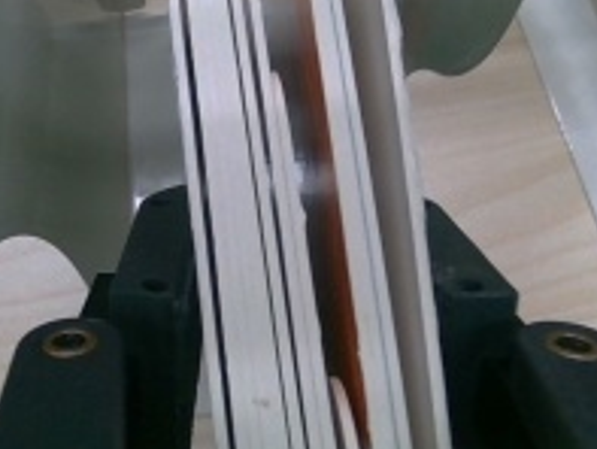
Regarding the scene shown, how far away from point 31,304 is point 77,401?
14.2cm

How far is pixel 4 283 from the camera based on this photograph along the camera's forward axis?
0.192 meters

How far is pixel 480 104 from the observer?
222 millimetres

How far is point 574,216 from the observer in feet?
0.689

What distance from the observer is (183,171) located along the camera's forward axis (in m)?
0.206

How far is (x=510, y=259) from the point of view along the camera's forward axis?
204 millimetres

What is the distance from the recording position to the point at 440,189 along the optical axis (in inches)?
8.31

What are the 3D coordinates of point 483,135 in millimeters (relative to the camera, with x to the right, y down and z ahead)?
(59, -29, 218)

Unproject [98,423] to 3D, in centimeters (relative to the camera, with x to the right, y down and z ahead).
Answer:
(-1.8, 1.8, 5.9)

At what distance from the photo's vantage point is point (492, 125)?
22.0 centimetres

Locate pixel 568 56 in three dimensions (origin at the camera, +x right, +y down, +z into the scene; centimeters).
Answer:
(9.0, -5.7, 23.0)

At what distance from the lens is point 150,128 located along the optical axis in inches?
8.34

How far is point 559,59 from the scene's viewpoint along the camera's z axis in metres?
0.229

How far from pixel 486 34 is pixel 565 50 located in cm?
14.9

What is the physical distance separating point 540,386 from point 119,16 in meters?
0.200
